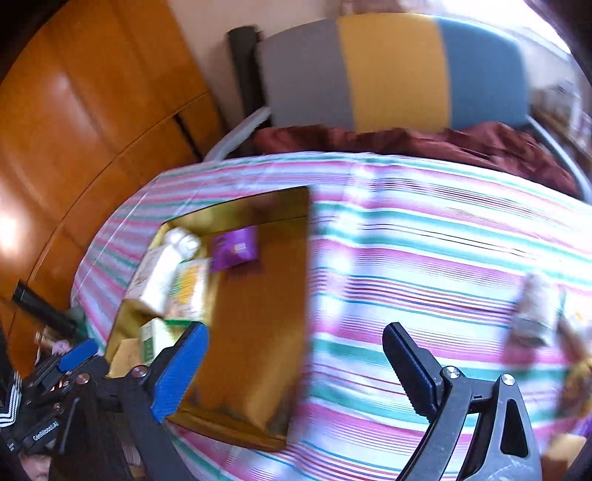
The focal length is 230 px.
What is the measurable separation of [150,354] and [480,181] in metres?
0.528

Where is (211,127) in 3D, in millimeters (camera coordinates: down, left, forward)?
(-781, 496, 1137)

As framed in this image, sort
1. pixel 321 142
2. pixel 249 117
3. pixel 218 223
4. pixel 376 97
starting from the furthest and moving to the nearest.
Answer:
pixel 249 117 > pixel 376 97 > pixel 321 142 > pixel 218 223

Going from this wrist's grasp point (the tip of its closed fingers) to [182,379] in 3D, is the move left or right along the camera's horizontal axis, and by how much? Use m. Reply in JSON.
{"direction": "left", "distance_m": 0.049}

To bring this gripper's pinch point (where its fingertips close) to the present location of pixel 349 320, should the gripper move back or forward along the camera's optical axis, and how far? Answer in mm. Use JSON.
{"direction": "forward", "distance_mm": 85}

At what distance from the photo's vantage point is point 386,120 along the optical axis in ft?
2.296

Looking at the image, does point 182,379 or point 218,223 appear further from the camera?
point 218,223

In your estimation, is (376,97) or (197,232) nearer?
(197,232)

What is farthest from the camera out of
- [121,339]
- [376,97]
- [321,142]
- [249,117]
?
[249,117]

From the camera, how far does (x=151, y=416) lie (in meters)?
0.046

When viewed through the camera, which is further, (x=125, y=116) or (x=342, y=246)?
(x=125, y=116)

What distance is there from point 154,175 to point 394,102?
1.091 meters

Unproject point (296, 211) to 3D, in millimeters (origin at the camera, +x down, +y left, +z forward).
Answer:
(-63, -2, 301)

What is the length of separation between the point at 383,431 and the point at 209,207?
0.348 metres

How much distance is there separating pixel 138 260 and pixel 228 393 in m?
0.365

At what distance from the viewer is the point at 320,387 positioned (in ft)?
0.599

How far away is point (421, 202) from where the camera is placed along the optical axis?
274 mm

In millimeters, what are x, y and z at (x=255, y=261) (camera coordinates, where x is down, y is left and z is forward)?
(4, 51, 293)

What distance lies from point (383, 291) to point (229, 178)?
399 millimetres

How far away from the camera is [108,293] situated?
0.377 m

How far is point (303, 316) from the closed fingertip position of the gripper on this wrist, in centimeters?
10.2

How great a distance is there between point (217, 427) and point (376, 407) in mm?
150

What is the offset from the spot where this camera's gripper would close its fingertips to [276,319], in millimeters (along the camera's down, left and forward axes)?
(28, 21, 106)

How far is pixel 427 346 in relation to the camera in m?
0.172

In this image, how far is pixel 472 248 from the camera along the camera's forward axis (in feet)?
0.695

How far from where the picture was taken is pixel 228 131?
4.194ft

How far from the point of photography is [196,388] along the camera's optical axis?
209 millimetres
